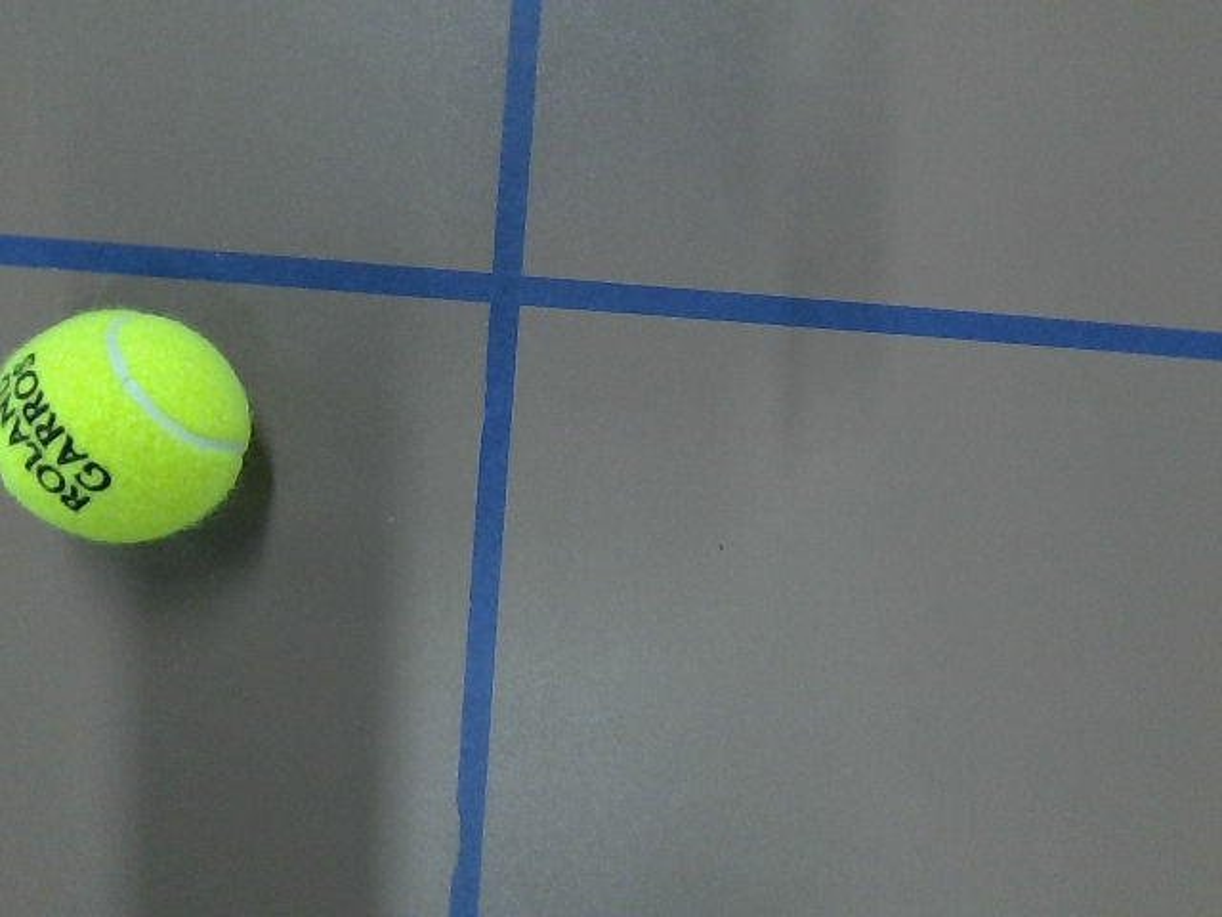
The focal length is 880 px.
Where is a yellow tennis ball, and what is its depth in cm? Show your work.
Position in the image: (125, 411)
Opposite edges: (125, 310), (125, 541)
Apparent size = 541 - 310 = 231 px
Physical size ≈ 6.7 cm
Depth = focal length × physical size / apparent size = 880 × 6.7 / 231 = 25.5 cm
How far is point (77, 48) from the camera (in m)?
0.29
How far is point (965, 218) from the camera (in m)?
0.31
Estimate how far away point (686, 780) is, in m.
0.32
